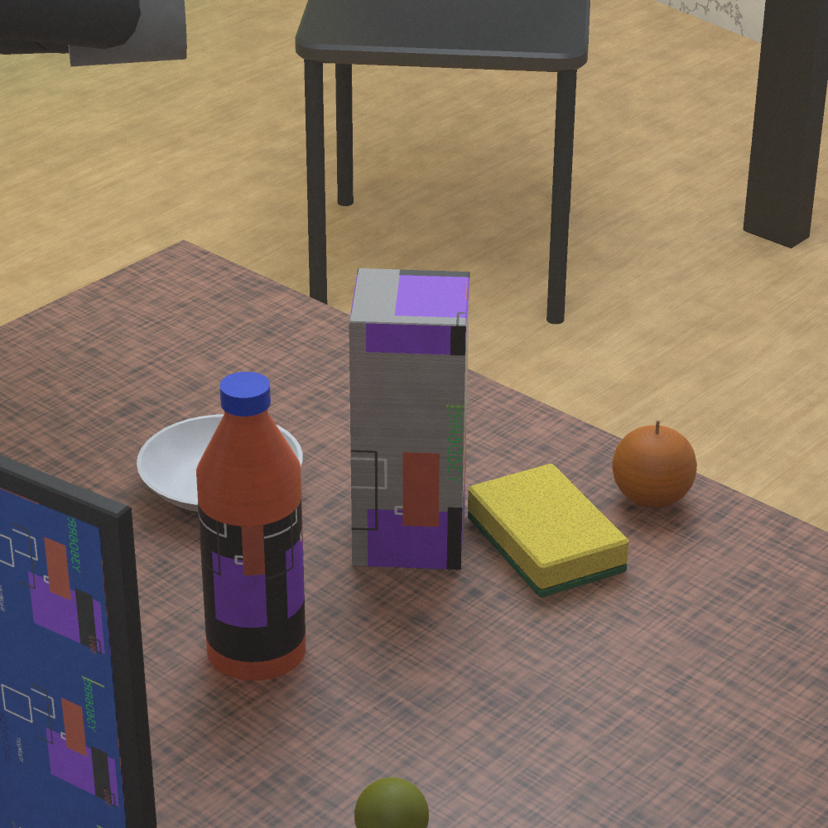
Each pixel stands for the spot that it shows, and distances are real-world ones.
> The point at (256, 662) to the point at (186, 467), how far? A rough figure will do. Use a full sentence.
The real-world distance between the point at (256, 662) and the point at (186, 467) is approximately 24 centimeters.
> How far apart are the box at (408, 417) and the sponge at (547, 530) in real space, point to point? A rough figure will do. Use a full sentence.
The real-world distance between the box at (408, 417) and the sponge at (547, 530) is approximately 13 centimeters.
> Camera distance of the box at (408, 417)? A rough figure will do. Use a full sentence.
The distance between the lens and the box at (408, 417) is 139 centimeters.
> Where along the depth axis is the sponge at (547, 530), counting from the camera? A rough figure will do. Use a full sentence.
The distance between the lens and the sponge at (547, 530) is 145 centimeters.
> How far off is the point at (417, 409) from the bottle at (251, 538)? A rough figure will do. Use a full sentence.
The estimated distance from the point at (417, 409) to the bottle at (251, 538) is 16 centimeters.
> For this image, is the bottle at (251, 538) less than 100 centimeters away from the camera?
no
